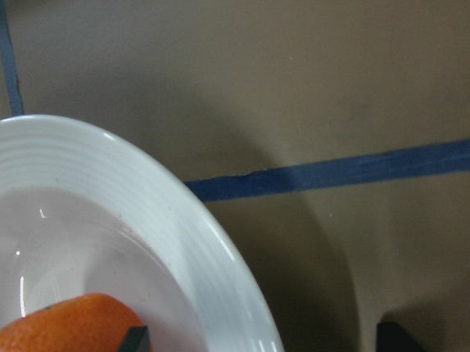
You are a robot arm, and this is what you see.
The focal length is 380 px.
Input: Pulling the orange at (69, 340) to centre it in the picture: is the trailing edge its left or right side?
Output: left
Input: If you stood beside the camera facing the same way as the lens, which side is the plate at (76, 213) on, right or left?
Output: left
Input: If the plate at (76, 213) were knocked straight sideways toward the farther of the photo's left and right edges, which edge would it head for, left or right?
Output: right
